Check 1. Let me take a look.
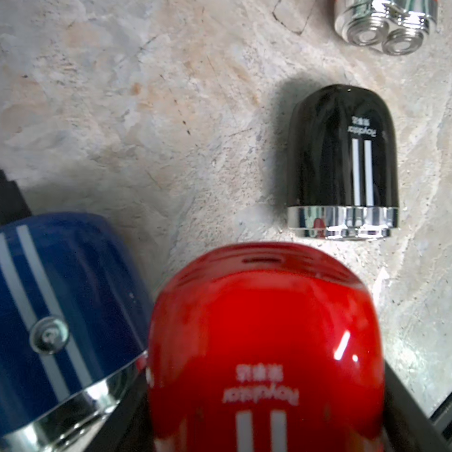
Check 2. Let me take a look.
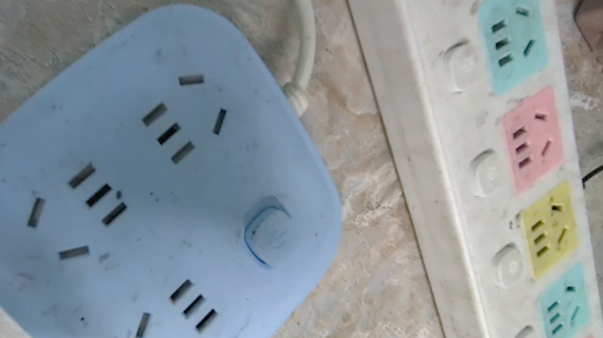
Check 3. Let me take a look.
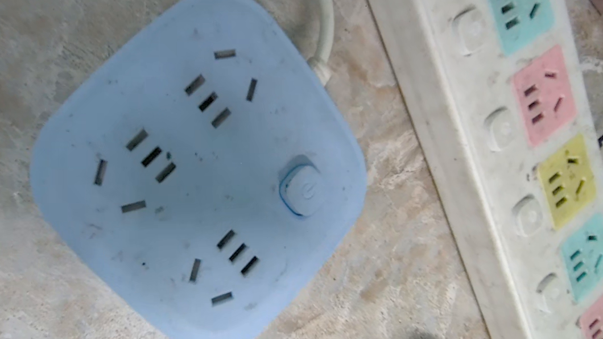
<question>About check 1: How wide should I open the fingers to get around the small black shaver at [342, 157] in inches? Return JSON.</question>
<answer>{"value_in": 2.0}</answer>
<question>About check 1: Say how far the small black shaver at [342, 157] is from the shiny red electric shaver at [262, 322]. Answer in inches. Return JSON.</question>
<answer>{"value_in": 3.6}</answer>
